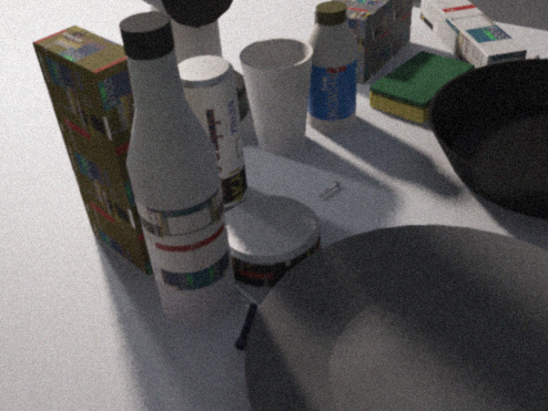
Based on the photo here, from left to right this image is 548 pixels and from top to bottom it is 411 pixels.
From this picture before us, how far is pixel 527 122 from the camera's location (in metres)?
0.680

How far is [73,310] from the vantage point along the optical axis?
515 millimetres

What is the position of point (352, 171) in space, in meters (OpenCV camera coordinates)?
(0.076, -0.033, 0.641)

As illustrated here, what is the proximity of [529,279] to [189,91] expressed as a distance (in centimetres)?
30.1

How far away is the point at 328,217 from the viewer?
587mm

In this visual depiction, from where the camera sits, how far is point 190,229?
434mm

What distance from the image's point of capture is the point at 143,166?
409 millimetres

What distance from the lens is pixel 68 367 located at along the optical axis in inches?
18.49

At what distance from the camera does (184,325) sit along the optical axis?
1.620 feet

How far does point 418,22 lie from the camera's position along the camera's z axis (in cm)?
90.2

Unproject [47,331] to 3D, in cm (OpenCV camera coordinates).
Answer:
(-17.8, 9.9, 49.9)

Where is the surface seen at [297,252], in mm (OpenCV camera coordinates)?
(18, 36, 505)

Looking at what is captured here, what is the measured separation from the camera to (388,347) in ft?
1.518
